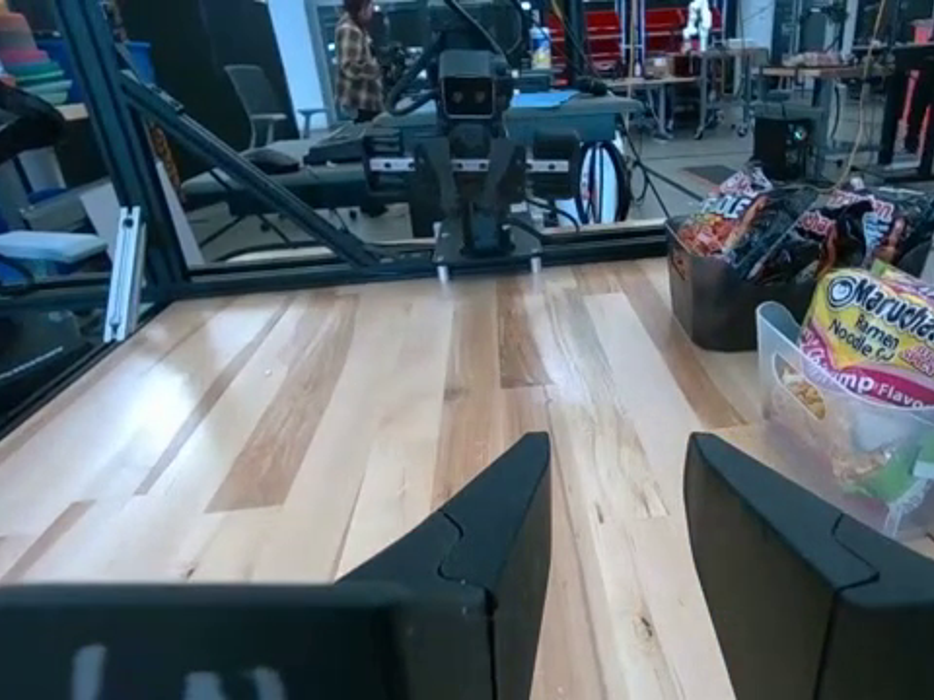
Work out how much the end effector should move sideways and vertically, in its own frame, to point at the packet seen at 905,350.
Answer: right by 0.152 m, down by 0.047 m
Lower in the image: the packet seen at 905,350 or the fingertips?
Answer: the fingertips
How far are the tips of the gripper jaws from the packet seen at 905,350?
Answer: 0.243 m
